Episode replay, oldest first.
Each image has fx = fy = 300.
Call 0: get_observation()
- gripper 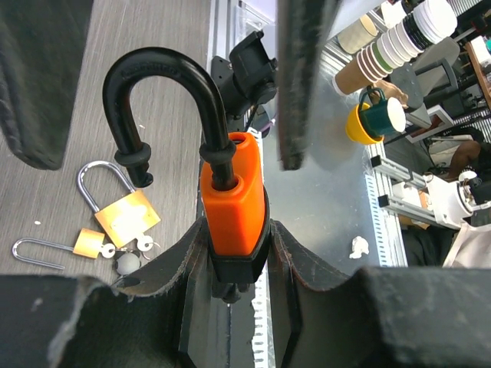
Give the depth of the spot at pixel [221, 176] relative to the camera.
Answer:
~90 millimetres
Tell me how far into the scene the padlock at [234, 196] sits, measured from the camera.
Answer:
~93 millimetres
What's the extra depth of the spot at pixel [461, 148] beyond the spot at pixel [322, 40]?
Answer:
~2878 millimetres
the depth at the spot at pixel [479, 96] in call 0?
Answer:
~2988 millimetres
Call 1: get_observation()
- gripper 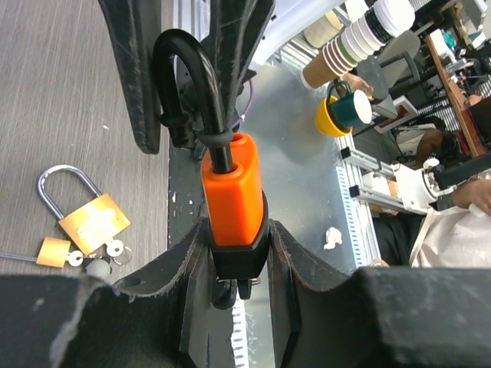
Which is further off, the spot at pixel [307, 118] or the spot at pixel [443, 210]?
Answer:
The spot at pixel [443, 210]
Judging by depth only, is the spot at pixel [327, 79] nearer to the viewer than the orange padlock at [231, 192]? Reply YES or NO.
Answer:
NO
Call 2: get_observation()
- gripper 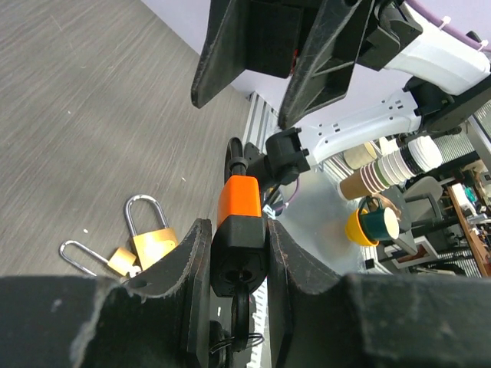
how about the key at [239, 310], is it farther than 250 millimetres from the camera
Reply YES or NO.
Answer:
NO
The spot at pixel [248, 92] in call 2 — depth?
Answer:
~829 millimetres
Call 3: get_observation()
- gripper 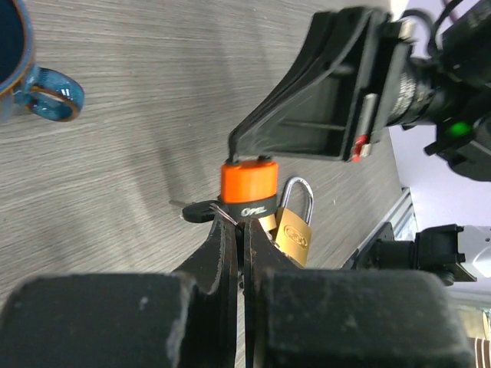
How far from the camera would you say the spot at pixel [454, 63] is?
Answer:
~219 millimetres
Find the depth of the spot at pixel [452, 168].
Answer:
~267 millimetres
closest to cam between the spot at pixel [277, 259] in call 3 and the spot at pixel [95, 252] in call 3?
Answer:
The spot at pixel [277, 259] in call 3
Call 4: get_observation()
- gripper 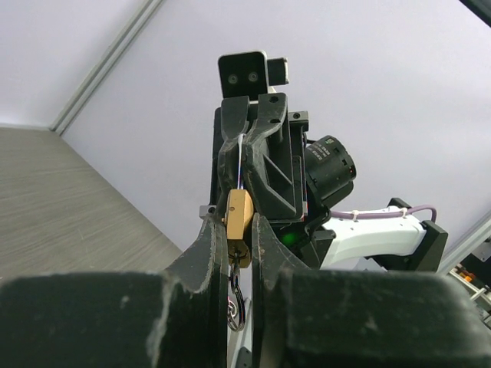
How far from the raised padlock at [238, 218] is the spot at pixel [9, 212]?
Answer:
~529 millimetres
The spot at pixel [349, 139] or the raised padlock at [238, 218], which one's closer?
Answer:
The raised padlock at [238, 218]
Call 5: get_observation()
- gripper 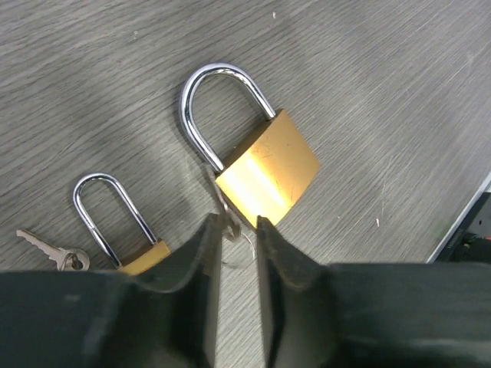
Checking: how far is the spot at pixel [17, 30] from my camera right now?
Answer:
~128 millimetres
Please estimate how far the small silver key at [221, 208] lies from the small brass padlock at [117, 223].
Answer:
~60 millimetres
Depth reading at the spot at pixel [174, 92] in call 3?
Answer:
~271 millimetres
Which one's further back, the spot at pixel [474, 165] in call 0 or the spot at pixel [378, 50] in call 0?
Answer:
The spot at pixel [474, 165] in call 0
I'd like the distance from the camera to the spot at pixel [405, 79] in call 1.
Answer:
~1797 millimetres
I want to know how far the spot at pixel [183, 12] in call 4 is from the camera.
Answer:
~786 millimetres
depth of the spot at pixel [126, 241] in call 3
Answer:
~223 millimetres
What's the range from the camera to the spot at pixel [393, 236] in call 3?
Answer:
~622 millimetres
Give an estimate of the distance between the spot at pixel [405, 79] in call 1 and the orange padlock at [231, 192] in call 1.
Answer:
~2061 millimetres
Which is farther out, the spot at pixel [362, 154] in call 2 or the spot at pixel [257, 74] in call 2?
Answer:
The spot at pixel [362, 154] in call 2
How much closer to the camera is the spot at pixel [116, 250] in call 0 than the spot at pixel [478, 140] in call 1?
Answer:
1927 millimetres
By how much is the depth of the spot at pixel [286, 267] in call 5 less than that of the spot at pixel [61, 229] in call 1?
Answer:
259 millimetres
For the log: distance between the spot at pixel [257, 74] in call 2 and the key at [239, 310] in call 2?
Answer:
~763 millimetres
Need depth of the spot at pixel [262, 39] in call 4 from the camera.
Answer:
~770 millimetres
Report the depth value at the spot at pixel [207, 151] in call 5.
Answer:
~168 millimetres
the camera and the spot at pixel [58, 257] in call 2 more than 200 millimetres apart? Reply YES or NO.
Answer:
YES
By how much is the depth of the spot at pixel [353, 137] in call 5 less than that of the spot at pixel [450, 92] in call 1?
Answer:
2161 millimetres
